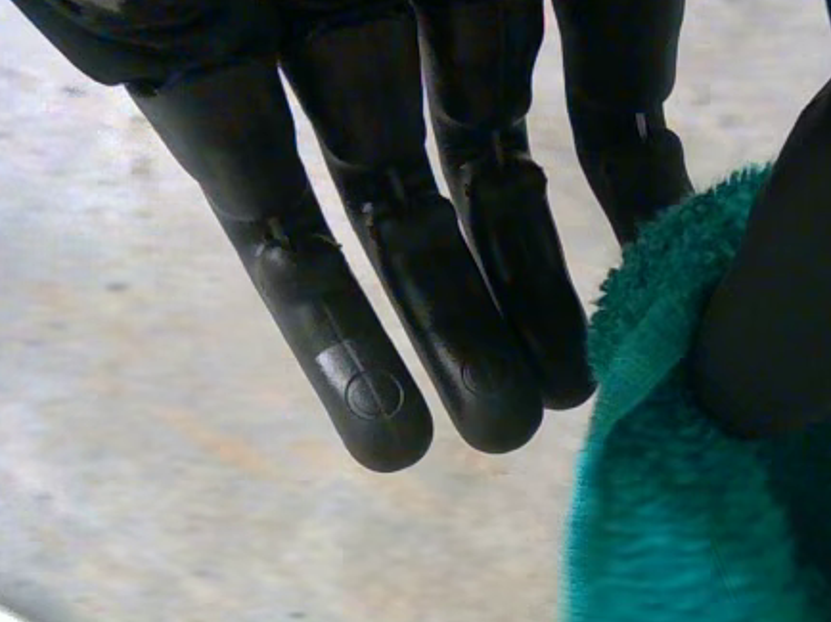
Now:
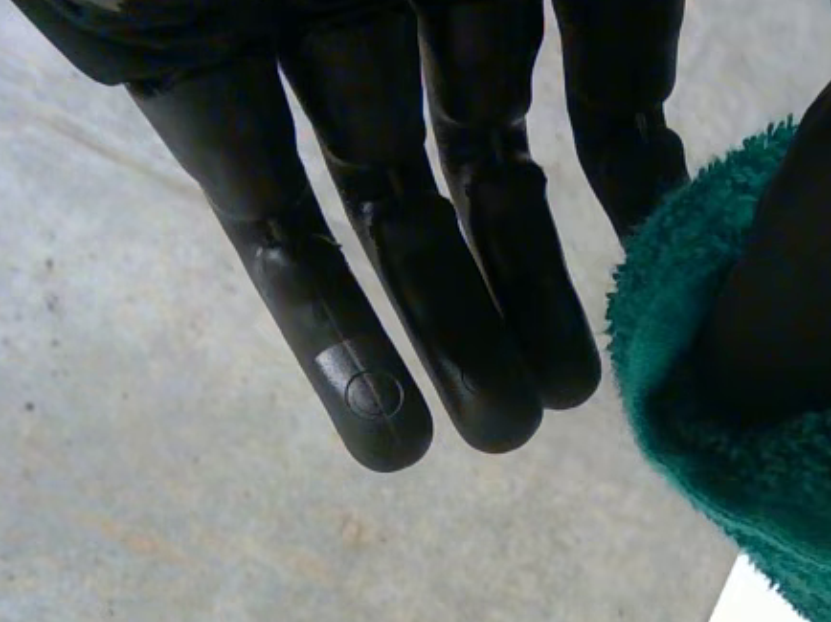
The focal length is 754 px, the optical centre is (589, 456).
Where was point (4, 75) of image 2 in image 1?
out of view
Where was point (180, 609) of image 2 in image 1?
[266, 533]
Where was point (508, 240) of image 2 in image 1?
moved
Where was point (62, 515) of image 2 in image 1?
[146, 415]
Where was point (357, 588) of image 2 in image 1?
[464, 528]
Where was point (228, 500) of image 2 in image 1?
[323, 410]
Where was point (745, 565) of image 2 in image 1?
out of view
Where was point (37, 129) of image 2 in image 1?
out of view
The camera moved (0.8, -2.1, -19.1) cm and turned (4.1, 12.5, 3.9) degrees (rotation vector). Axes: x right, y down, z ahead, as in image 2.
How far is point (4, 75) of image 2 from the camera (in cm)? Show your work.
In image 1: out of view, so can't triangulate
Depth: about 74.6 cm
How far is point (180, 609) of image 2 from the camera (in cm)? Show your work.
In image 1: (266, 533)
Lens distortion: small
Corrected for the turn = (266, 533) rotated by (-4.1, -12.5, -3.9) degrees = (51, 633)
Disparity in x = 51 - 180 = -129 px
Pixels from centre = 51 - 589 = -538 px
Depth = (focal length * move right - pixels from centre * move ahead) / disparity = (754 * 0.8 - (-538) * (-19.1)) / (-129) = (603.2 - 10275.8) / (-129) = -9672.6 / (-129) = 75.0 cm
